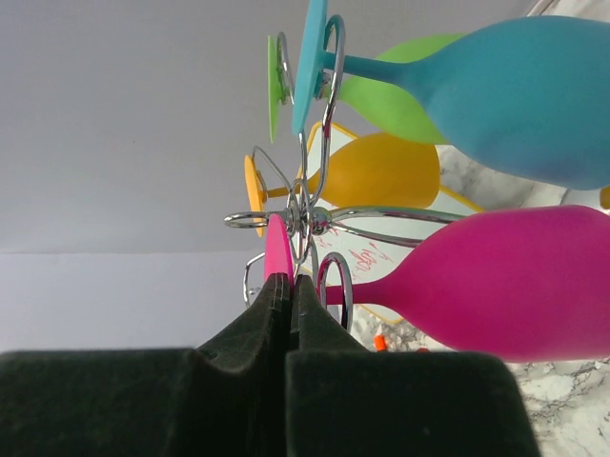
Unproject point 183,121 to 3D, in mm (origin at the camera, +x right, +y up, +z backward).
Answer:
(-185, 164, -555)

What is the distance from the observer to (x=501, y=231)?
167mm

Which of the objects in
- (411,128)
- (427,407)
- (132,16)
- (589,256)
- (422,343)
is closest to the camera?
(427,407)

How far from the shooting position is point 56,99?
18.98 inches

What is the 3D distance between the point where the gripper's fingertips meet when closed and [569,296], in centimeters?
11.6

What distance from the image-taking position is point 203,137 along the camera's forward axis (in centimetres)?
59.8

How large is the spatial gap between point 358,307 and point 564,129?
0.818m

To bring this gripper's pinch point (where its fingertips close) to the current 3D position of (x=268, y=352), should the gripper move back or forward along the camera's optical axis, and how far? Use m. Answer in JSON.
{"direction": "back", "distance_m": 0.078}

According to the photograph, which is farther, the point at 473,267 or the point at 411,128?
the point at 411,128

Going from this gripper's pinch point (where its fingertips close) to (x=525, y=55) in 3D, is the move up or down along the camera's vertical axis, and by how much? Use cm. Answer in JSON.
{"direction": "up", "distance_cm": 9.9}

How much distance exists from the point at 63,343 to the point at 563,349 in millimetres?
1086

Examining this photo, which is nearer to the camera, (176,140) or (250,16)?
(250,16)

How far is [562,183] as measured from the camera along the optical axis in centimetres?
20.0

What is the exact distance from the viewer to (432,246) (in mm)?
176

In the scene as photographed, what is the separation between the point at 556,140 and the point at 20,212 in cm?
91.2

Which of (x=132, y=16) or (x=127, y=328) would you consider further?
(x=127, y=328)

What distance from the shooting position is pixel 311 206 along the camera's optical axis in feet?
0.785

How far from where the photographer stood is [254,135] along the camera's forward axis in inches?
24.24

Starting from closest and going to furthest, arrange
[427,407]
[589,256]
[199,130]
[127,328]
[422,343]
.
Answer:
[427,407] → [589,256] → [199,130] → [422,343] → [127,328]

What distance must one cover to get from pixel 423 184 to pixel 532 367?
0.285 m

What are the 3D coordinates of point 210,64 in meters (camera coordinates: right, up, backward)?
(-0.123, 0.211, -0.469)

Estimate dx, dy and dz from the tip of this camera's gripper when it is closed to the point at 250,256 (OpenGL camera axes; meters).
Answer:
(-0.171, -0.058, -0.995)

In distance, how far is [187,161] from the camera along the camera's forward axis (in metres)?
0.655

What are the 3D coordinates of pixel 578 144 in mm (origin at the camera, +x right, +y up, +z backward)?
(127, 41, -173)

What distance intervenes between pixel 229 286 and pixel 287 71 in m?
0.919

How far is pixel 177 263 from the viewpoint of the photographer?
108.6 centimetres

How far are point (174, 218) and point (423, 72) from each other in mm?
774
